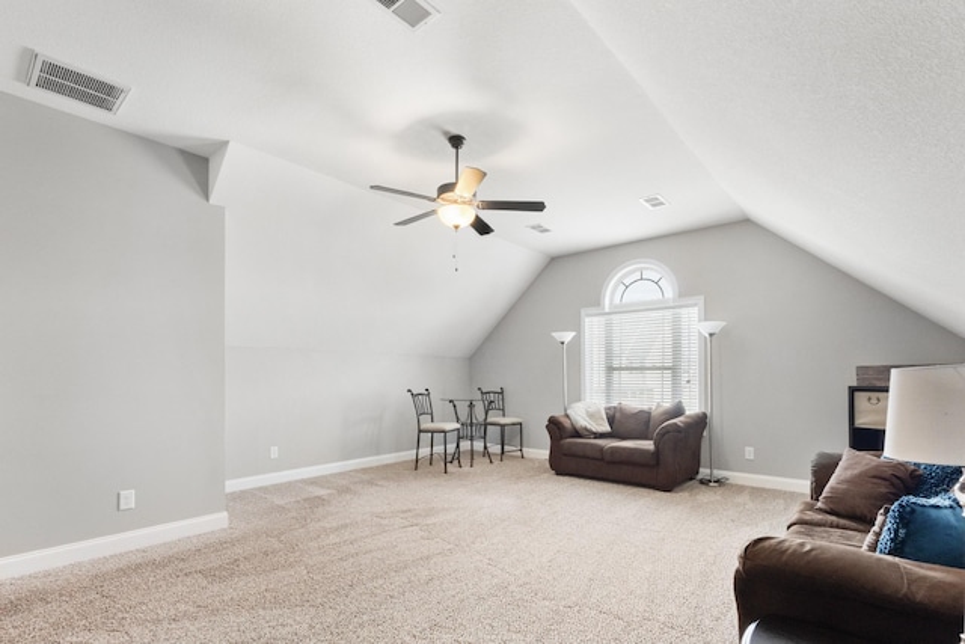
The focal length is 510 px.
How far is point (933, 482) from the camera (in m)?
2.643
